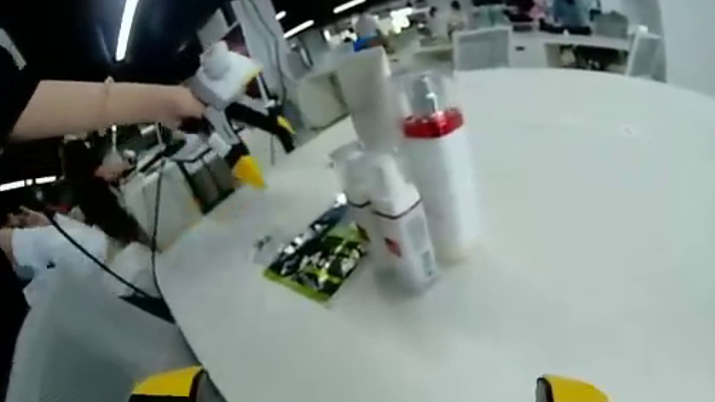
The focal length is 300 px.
Which direction in the image, down or up, should the taller white bottle at (436, 147) be moved toward the shorter white bottle at (398, 211)?
=> down
Based on the photo, is the shorter white bottle at (398, 211) narrow enough to grip with fingers that open to 1.7 cm?
=> no
